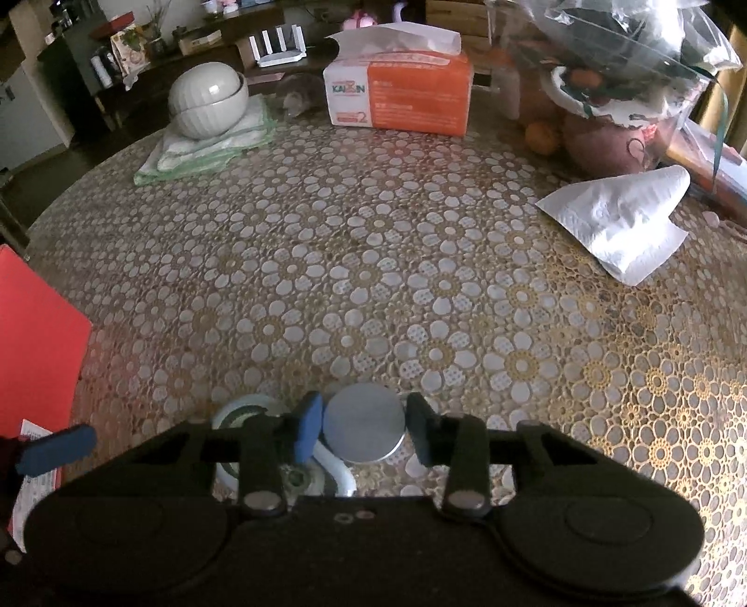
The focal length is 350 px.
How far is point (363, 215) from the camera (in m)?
0.242
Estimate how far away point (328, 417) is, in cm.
14.2
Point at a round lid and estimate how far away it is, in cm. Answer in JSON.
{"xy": [364, 418], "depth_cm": 13.9}
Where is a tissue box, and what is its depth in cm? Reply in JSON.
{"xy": [408, 87], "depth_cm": 24.9}
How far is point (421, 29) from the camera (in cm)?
22.1
